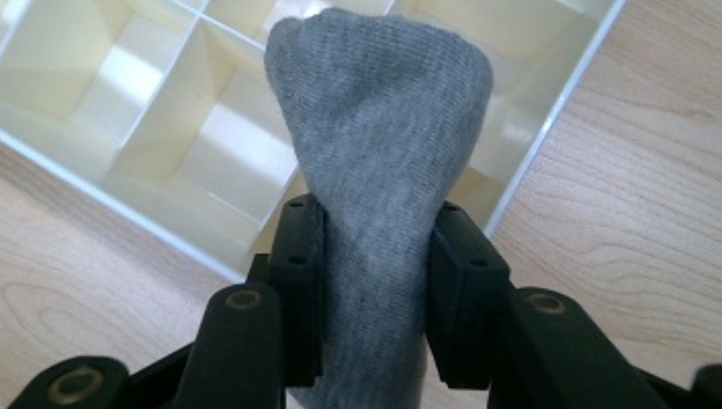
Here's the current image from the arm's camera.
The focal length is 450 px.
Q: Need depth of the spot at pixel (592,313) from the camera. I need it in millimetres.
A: 196 millimetres.
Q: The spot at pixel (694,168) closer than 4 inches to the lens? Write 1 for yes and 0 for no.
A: 0
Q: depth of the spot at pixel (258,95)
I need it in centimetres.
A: 19.9 centimetres.
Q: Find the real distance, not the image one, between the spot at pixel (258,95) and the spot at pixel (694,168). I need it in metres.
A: 0.193 metres.
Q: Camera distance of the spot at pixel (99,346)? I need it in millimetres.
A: 193 millimetres.
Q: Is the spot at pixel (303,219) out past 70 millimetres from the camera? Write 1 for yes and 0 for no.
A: 1
